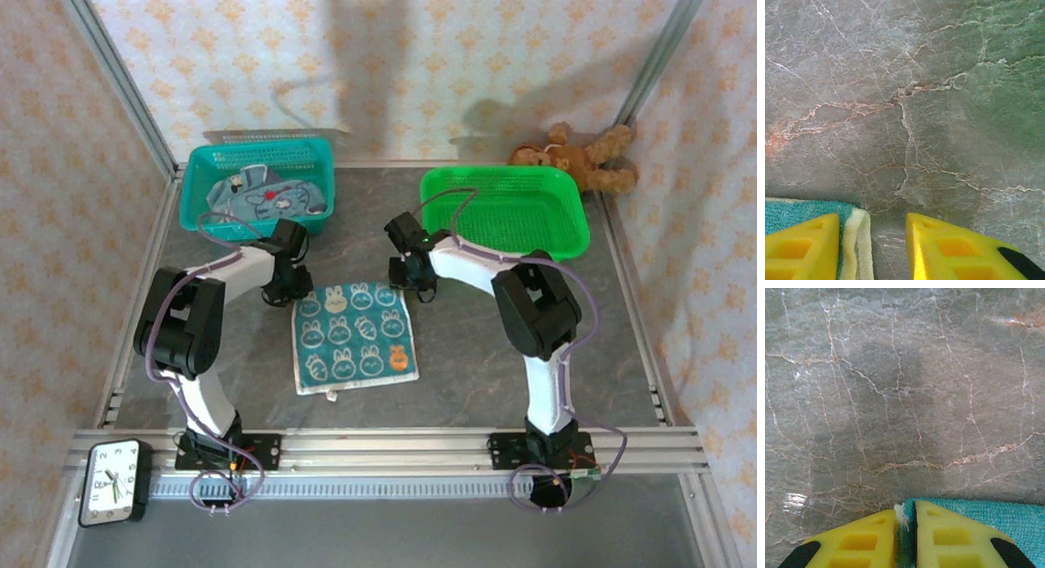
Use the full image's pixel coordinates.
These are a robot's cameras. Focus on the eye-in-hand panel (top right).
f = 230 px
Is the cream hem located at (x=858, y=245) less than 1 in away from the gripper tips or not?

Yes

